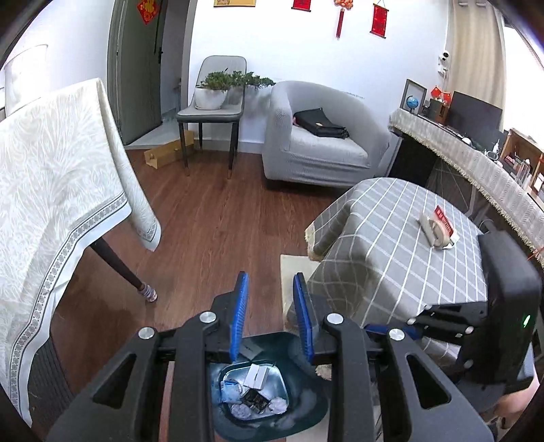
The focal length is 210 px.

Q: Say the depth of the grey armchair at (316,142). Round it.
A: 106 cm
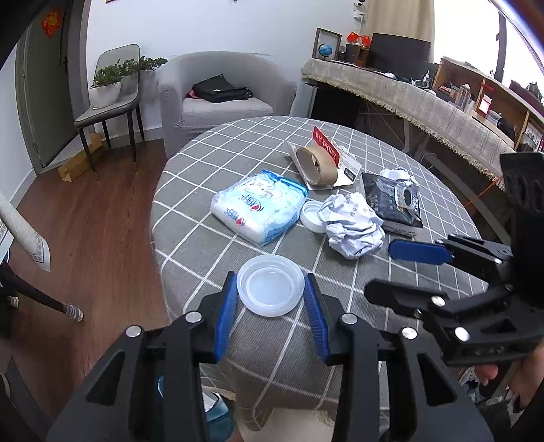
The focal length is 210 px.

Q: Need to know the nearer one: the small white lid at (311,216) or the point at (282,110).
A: the small white lid at (311,216)
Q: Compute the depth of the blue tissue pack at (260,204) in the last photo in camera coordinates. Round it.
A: 16 cm
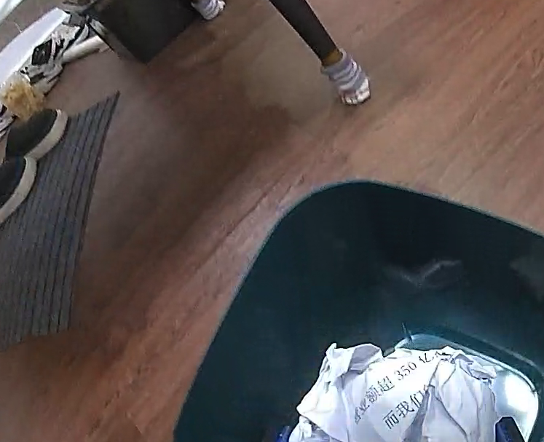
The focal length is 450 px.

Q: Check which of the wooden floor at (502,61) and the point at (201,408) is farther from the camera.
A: the wooden floor at (502,61)
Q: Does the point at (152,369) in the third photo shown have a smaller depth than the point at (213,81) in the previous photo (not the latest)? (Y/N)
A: Y
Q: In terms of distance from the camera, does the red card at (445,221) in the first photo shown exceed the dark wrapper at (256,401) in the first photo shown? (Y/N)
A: N
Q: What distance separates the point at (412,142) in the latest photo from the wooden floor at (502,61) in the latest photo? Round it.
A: 21 cm
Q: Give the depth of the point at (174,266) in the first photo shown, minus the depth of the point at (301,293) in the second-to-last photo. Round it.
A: 67 cm
